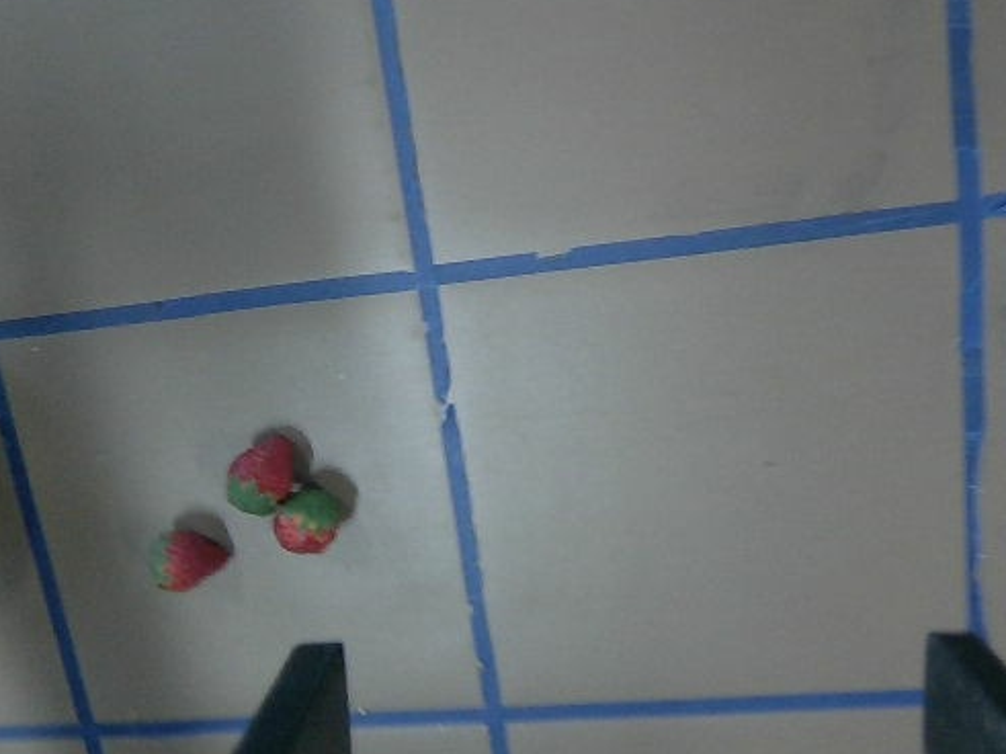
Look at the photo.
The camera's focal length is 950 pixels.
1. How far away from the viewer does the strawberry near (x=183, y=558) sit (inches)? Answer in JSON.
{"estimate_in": 18.6}
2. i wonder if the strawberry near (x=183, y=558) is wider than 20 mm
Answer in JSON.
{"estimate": true}
